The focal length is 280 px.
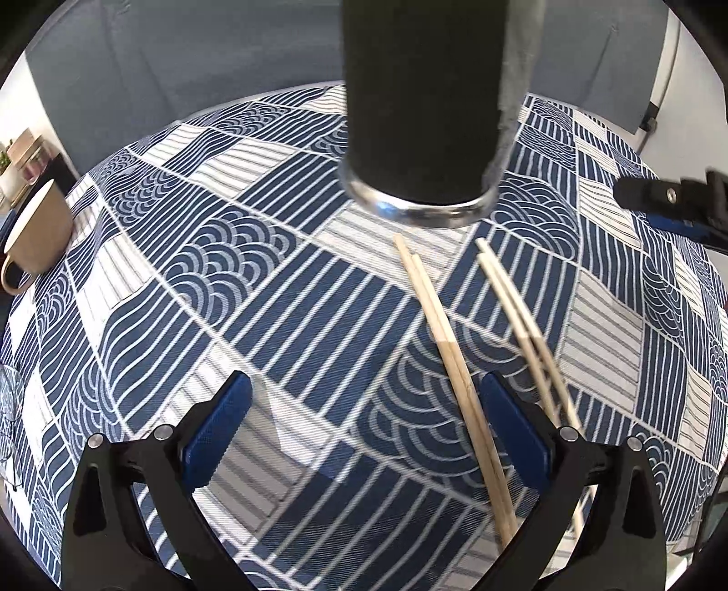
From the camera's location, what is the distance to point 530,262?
0.482ft

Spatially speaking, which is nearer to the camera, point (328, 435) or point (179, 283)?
point (328, 435)

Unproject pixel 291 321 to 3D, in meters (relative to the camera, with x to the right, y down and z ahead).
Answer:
(-0.034, 0.012, 0.130)

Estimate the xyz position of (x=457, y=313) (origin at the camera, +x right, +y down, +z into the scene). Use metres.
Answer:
(0.047, 0.008, 0.131)

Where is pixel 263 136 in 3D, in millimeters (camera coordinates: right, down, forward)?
(-95, -154, 225)

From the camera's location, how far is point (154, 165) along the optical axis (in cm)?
21.8

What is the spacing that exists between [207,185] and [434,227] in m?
0.175

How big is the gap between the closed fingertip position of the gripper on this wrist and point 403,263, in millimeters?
59

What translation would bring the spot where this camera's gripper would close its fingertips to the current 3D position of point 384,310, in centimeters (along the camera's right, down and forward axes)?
(1.0, -2.8, 0.2)

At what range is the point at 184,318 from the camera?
0.428 ft

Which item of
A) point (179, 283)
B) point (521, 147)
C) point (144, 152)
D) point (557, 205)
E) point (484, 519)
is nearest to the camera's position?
point (484, 519)

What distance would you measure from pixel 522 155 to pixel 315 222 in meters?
0.206

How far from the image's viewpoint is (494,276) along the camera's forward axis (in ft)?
0.455

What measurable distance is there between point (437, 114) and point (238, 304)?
133 mm

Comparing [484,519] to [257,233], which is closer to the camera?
[484,519]

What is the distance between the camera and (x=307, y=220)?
0.533ft

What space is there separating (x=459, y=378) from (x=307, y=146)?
0.680 feet

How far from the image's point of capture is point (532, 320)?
125mm

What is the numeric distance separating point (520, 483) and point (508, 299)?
0.303 feet

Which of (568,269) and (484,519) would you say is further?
(568,269)

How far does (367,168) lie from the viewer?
0.150 metres

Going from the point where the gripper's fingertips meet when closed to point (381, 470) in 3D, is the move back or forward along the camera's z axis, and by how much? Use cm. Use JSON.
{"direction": "back", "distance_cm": 3.3}

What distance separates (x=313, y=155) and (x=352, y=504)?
226 millimetres

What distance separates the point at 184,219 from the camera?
0.168m

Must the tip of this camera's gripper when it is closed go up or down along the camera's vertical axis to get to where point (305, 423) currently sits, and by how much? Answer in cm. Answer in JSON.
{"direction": "down", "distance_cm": 1.8}

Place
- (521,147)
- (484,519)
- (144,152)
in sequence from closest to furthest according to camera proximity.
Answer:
(484,519), (521,147), (144,152)

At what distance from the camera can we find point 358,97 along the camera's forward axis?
0.378 feet
